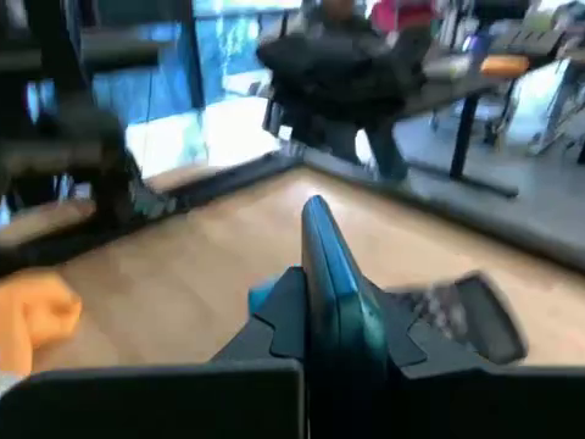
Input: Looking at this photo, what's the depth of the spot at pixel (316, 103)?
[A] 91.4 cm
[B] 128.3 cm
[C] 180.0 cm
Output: [B] 128.3 cm
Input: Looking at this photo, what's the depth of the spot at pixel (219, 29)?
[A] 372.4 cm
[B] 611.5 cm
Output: [A] 372.4 cm
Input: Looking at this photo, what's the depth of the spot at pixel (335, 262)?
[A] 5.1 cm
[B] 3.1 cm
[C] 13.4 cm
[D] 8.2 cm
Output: [D] 8.2 cm
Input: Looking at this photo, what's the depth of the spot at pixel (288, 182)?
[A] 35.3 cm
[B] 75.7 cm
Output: [B] 75.7 cm
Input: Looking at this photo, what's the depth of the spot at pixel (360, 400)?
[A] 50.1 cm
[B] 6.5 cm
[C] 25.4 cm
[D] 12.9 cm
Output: [B] 6.5 cm
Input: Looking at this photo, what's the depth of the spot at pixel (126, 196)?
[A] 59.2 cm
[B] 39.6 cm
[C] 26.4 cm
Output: [A] 59.2 cm
